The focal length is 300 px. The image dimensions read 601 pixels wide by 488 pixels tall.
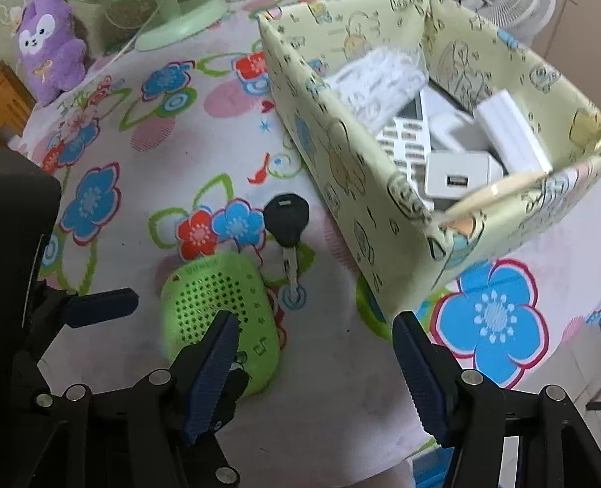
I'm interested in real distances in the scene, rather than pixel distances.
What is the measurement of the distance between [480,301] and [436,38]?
210mm

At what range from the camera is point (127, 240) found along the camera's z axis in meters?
0.22

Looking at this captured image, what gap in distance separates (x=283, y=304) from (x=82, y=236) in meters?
0.20

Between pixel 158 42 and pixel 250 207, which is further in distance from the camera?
pixel 158 42

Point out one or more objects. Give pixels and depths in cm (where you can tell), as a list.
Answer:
- purple plush toy [49, 46]
- key [285, 223]: 19.9 cm
- speaker [218, 302]: 17.9 cm
- pale yellow cartoon-print box [346, 159]: 11.8 cm
- remote [409, 133]: 18.7 cm

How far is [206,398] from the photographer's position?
77 mm

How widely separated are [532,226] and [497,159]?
3.26 inches

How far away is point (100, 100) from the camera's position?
328mm

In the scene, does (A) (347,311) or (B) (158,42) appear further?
(B) (158,42)

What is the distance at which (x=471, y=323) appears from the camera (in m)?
0.16

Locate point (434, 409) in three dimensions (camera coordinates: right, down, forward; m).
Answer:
(0.033, 0.042, 0.063)

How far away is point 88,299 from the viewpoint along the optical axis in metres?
0.15

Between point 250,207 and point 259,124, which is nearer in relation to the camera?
point 250,207

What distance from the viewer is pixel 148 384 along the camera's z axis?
7.0cm

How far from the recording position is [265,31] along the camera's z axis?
15.4cm

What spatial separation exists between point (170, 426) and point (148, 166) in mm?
247

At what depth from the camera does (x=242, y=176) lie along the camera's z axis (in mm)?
227

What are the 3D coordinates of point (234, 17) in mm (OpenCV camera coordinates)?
(-109, -356, 374)
